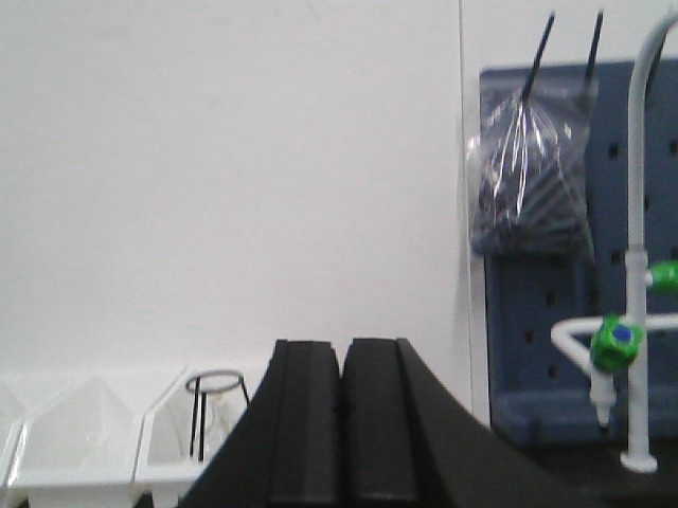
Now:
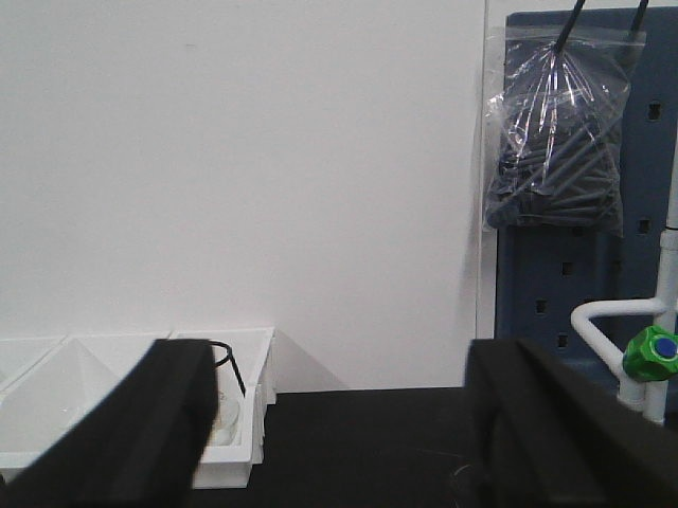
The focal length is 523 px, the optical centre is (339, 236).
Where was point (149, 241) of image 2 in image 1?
[167, 280]
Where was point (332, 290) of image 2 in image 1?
[334, 322]
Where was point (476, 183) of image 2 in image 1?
[461, 220]
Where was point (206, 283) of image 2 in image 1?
[217, 318]
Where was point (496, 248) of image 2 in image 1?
[483, 278]
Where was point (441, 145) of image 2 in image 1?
[428, 186]
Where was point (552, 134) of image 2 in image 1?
[523, 170]
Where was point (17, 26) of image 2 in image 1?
[59, 95]
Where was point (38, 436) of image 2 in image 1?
[59, 461]
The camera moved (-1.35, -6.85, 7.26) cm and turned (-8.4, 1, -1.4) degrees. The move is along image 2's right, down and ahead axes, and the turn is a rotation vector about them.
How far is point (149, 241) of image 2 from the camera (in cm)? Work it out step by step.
Match in image 1: (167, 280)
Lens distortion: small
With the camera's turn undone = (167, 280) rotated by (8.4, -1, 1.4) degrees = (157, 199)
Disparity in y = 199 - 241 = -42 px
Pixels from centre = 199 - 236 = -37 px
Depth = (focal length · move down - pixels from centre · move ahead) / disparity = (523 · (-6.85) - (-37) · 7.26) / (-42) = (-3582.55 - (-268.62)) / (-42) = -3313.93 / (-42) = 78.9 cm
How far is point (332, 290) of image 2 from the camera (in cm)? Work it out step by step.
Match in image 1: (334, 322)
Lens distortion: small
With the camera's turn undone = (334, 322) rotated by (8.4, -1, 1.4) degrees = (324, 244)
Disparity in y = 244 - 290 = -46 px
Pixels from centre = 244 - 236 = 8 px
Depth = (focal length · move down - pixels from centre · move ahead) / disparity = (523 · (-6.85) - 8 · 7.26) / (-46) = (-3582.55 - 58.08) / (-46) = -3640.63 / (-46) = 79.1 cm
